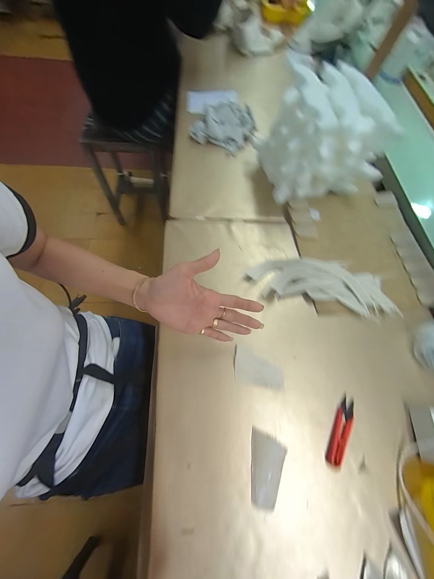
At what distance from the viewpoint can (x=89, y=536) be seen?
750mm

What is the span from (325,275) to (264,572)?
1.440 feet

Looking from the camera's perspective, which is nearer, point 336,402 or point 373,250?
point 336,402

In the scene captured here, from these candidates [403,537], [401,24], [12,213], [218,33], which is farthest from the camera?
[218,33]

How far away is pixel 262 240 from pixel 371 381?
12.91 inches

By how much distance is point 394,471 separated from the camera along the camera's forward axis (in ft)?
1.05

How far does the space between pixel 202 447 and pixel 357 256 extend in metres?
0.46

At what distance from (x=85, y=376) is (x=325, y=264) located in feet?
1.53

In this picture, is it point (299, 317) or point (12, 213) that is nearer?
point (12, 213)

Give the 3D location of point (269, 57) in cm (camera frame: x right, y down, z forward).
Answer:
(18.2, -81.2, 75.4)

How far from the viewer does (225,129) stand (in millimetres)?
577

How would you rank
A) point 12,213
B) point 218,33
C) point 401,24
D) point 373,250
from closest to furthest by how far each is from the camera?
point 12,213, point 373,250, point 401,24, point 218,33

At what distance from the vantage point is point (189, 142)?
0.59 metres

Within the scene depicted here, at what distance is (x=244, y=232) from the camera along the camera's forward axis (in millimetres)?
474

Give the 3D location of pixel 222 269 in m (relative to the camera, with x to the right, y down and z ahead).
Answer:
(0.011, -0.041, 0.429)

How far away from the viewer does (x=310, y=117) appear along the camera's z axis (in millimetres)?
395

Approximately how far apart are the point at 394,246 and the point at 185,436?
0.56m

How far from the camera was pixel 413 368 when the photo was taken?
374mm

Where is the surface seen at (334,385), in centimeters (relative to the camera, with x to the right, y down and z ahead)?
(19.7, 16.1, 36.1)

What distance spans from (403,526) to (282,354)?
0.865 ft

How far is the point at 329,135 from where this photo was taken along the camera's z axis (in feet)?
1.28

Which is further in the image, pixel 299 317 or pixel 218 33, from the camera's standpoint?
pixel 218 33

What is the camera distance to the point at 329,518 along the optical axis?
0.30m
